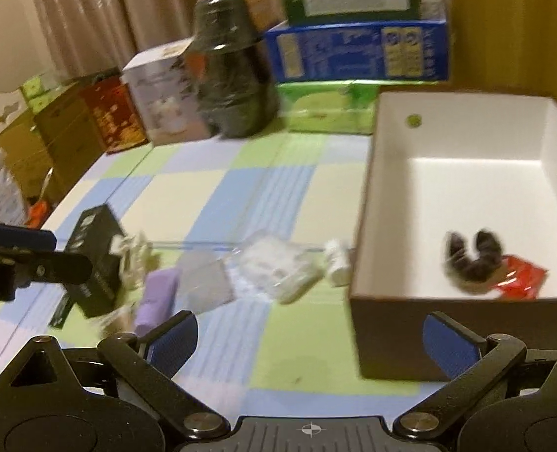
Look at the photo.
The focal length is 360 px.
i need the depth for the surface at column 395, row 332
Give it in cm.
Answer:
22.8 cm.
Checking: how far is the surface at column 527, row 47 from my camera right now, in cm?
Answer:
56.2 cm.
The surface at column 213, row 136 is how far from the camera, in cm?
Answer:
69.2 cm.
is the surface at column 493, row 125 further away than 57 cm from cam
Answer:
No.
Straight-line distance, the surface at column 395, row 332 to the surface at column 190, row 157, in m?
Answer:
0.522 m.
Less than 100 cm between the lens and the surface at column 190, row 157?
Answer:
Yes.
